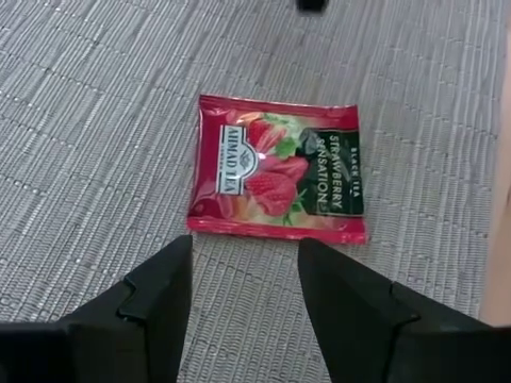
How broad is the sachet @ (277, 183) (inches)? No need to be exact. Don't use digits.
Three inches
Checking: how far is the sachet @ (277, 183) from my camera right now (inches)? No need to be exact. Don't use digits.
Six inches
